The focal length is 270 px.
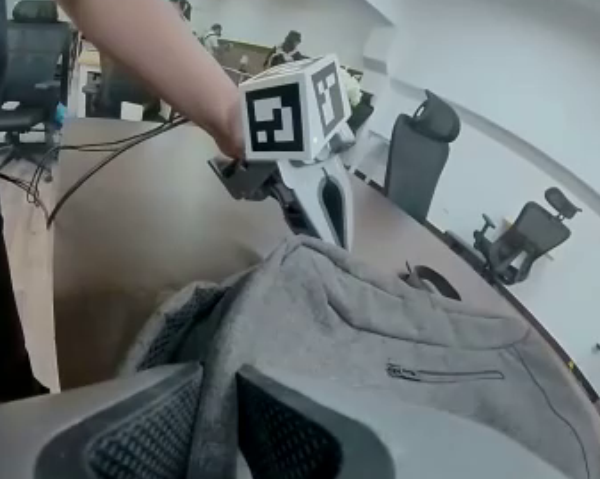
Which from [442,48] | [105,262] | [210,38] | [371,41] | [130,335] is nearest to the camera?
[130,335]

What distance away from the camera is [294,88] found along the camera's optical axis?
183 mm

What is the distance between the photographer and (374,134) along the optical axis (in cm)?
358.7

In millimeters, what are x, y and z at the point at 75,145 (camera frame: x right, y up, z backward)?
(-422, 189, -383)

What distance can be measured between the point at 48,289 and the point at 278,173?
50.46 inches

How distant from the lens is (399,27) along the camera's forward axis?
3.03 metres

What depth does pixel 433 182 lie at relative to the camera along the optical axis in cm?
131.5

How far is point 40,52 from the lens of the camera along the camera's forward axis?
1.06 metres

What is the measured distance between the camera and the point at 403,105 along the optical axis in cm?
334.4

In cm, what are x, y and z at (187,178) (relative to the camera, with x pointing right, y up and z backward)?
(-19.3, 10.9, -43.6)

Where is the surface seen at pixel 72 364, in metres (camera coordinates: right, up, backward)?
(-0.160, -0.096, -0.140)

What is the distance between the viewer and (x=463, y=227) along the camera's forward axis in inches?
122.07

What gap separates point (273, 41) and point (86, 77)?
4380 mm

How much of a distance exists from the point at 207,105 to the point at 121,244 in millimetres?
180

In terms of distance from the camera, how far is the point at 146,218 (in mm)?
311

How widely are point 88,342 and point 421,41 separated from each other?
411.5 centimetres

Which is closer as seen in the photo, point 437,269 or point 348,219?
point 348,219

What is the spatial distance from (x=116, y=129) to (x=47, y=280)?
36.64 inches

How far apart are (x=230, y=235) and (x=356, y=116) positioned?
3.68 metres

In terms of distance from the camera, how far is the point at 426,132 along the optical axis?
3.706 feet

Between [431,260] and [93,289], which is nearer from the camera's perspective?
[93,289]

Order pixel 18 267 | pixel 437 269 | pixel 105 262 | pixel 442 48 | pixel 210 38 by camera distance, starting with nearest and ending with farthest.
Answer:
pixel 105 262
pixel 437 269
pixel 18 267
pixel 442 48
pixel 210 38

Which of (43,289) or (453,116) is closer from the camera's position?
(43,289)
